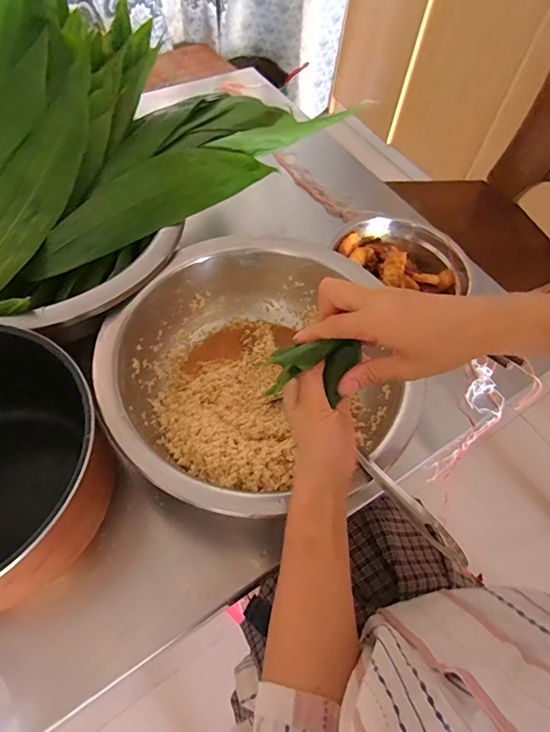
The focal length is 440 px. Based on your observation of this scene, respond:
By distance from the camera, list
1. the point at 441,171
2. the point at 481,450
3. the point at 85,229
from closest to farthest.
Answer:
the point at 85,229, the point at 481,450, the point at 441,171

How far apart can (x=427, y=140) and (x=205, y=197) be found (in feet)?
4.84

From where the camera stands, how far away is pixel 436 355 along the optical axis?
0.30m

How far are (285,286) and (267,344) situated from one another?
0.260 ft

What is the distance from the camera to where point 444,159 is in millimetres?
1683

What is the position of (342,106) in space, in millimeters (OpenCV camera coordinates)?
(287, -1108, 1896)

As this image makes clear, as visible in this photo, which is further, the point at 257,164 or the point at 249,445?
the point at 257,164

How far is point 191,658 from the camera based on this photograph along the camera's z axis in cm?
94.5

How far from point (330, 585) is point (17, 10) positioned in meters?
0.69

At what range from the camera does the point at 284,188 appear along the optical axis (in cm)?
75.9

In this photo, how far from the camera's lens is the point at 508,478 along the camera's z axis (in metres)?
1.18

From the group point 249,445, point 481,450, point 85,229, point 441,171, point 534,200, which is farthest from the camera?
point 441,171

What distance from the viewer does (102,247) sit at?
50.9 cm

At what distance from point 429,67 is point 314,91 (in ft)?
1.54

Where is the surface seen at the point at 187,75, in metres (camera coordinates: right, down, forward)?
(-0.269, -0.897, 1.374)

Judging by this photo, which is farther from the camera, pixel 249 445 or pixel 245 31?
pixel 245 31

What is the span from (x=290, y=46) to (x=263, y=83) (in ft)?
2.95

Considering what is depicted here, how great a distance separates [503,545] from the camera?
41.17 inches

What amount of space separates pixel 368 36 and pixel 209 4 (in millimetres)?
838

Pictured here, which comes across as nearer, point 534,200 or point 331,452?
point 331,452

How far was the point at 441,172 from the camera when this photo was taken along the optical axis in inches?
67.97

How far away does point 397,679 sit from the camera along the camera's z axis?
250 millimetres

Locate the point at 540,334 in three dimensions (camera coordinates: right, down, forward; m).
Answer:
(0.175, -0.021, 0.294)
